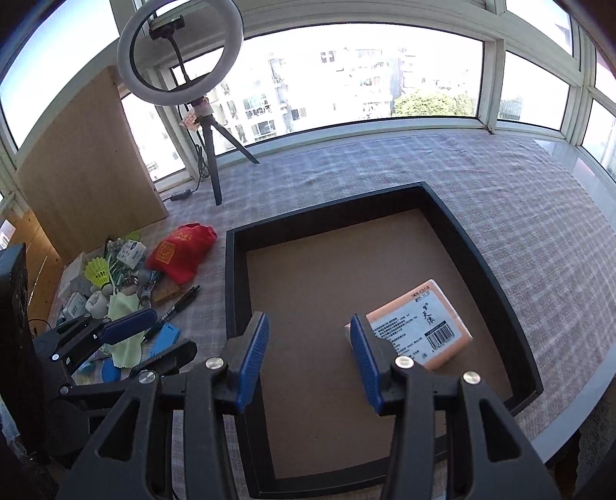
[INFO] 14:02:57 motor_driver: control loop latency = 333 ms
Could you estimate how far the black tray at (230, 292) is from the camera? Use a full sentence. In this image, the depth of the black tray at (230, 292) is roughly 10.6 in.
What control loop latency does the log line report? 333 ms
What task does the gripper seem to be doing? Picking up or placing a package
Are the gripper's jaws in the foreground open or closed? The gripper's jaws are open.
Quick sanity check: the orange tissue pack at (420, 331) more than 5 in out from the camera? yes
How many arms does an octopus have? An octopus has eight arms.
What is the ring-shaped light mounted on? A small tripod
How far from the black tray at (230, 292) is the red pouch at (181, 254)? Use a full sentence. From the red pouch at (181, 254) to the black tray at (230, 292) it is 5.3 in.
